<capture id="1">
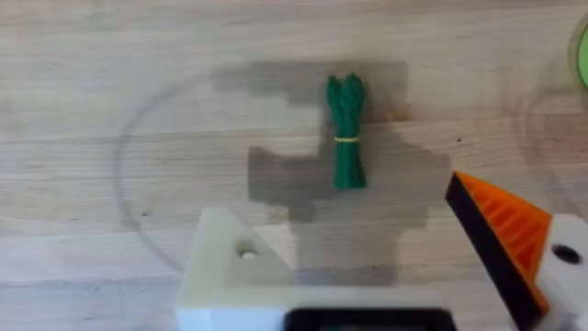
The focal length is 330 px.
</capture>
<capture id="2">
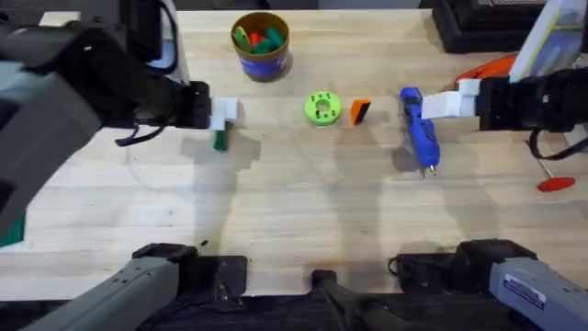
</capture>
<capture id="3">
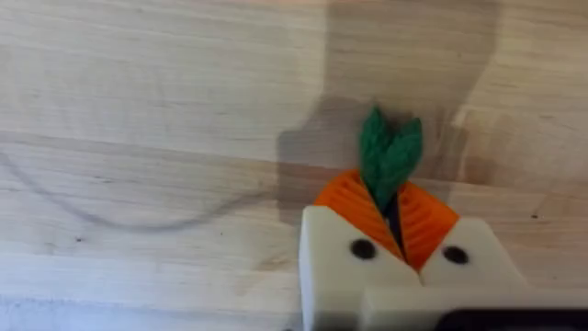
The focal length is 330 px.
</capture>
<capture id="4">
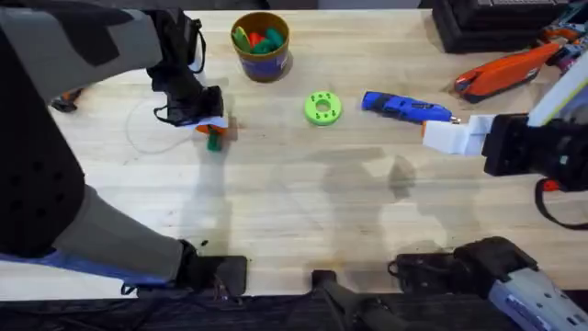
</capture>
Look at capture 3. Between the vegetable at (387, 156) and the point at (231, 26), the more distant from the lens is the vegetable at (387, 156).
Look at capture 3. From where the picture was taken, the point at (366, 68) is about 166 millimetres away.
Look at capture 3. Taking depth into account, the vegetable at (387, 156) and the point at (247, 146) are 77 millimetres apart.
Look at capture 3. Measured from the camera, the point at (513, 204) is 215 millimetres away.
